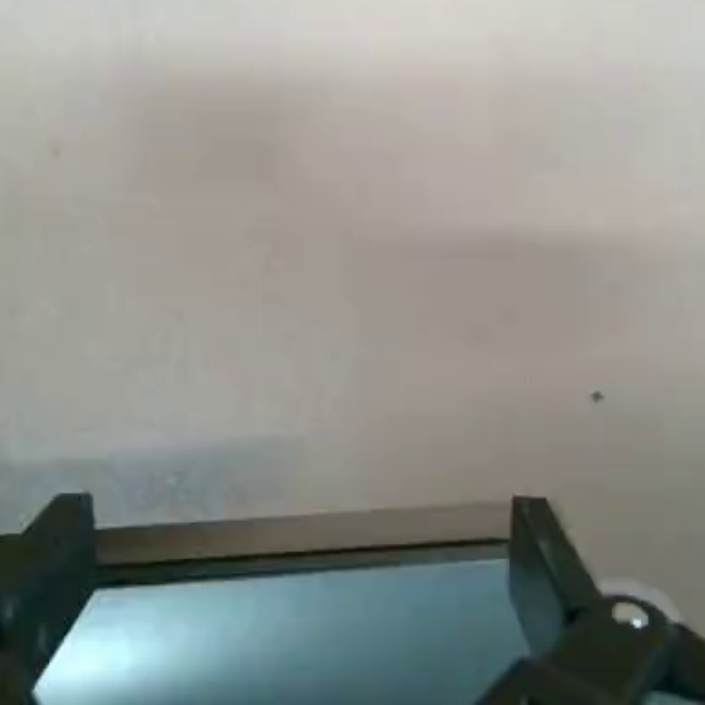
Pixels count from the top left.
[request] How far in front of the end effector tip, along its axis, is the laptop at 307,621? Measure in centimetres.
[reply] 5.4 cm.
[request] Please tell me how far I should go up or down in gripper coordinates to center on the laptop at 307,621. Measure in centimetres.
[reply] Down 6.3 cm.
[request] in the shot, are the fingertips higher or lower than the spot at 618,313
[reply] Lower.
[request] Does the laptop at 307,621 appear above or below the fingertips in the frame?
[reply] Below.
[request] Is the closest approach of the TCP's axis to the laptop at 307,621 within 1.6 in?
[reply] No.
